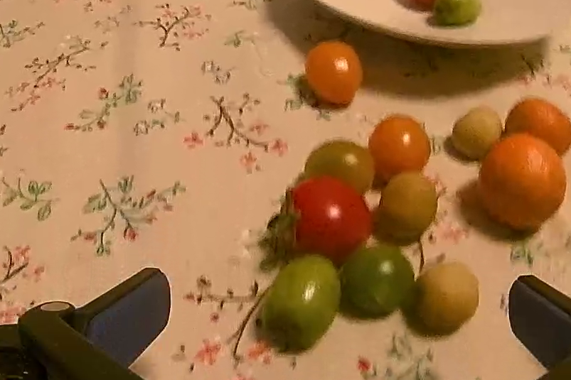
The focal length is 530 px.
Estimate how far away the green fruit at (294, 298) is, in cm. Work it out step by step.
Actual size ≈ 2.6 cm
Edges: (272, 283), (331, 323)
Size in the image = √((331 - 272)² + (323 - 283)²) = 71 px
Depth = focal length · actual size / size in the image = 530 · 2.6 / 71 = 19.4 cm
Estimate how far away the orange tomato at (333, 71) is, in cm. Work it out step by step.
Actual size ≈ 3.6 cm
Edges: (333, 41), (333, 104)
Size in the image = 104 - 41 = 63 px
Depth = focal length · actual size / size in the image = 530 · 3.6 / 63 = 30.3 cm
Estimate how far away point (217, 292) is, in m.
0.21
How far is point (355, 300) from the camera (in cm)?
20.0
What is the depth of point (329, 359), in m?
0.19
